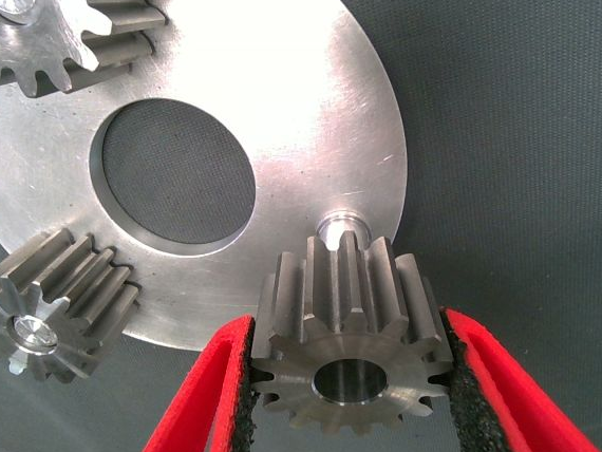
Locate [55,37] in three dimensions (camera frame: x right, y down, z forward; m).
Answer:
(-0.046, -0.035, 0.076)

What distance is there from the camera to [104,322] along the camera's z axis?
121 millimetres

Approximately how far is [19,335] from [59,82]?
7.8 centimetres

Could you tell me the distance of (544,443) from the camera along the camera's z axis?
0.205 feet

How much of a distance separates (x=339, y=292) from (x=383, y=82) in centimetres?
5.4

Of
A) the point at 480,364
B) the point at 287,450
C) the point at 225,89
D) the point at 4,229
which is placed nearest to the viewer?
the point at 480,364

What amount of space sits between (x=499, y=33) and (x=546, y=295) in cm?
8.6

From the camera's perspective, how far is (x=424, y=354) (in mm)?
79

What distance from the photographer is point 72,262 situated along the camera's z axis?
12.1 cm

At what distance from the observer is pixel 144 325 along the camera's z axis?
0.146m

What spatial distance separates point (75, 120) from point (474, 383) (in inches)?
4.57

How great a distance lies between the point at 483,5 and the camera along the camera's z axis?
9.7 centimetres

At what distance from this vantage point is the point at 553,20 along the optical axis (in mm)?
97

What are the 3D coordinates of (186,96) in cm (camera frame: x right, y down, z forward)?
(-3.0, -3.4, 10.6)

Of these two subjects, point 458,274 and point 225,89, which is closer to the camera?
point 225,89

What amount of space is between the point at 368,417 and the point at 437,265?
0.060 metres

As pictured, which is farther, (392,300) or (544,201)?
(544,201)

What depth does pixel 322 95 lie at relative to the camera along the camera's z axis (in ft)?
0.341

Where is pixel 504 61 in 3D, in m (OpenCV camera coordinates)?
(0.052, -0.042, 0.102)

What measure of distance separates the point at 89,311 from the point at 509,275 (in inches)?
5.10

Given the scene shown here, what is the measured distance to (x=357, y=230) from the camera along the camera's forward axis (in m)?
0.118

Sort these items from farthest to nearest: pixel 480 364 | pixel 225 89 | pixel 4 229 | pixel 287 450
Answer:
pixel 287 450 > pixel 4 229 > pixel 225 89 > pixel 480 364
